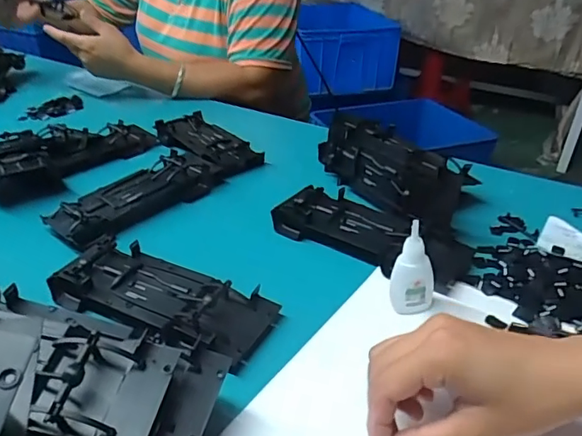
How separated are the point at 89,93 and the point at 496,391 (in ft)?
2.85

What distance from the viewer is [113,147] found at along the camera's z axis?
689 millimetres

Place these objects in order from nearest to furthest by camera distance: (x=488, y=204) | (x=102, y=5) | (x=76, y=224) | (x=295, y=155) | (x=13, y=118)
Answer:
(x=76, y=224) < (x=488, y=204) < (x=295, y=155) < (x=13, y=118) < (x=102, y=5)

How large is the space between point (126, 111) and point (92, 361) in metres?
0.66

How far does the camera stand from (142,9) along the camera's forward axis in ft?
3.42

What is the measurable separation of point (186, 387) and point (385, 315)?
185 mm

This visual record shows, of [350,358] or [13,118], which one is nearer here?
[350,358]

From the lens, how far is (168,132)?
2.357 ft

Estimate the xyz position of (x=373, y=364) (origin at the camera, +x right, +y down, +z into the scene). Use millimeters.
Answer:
(50, 89, 309)

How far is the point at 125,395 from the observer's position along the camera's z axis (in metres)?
0.27

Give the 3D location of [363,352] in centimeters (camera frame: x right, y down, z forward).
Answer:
(5.6, 10.4, 39.3)

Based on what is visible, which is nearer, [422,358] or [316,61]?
[422,358]

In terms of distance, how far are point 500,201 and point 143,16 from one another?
809 mm

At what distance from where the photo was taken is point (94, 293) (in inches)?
16.60

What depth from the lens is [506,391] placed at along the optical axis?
0.26 meters

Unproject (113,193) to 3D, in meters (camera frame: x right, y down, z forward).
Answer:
(-0.199, -0.028, 0.566)

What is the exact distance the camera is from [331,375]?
0.38m

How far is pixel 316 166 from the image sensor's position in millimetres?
656

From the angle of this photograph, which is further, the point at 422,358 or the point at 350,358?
the point at 350,358

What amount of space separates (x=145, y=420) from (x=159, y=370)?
0.096ft

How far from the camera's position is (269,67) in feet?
2.96

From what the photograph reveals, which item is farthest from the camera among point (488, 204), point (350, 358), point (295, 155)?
point (295, 155)

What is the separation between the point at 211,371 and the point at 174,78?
2.145 feet
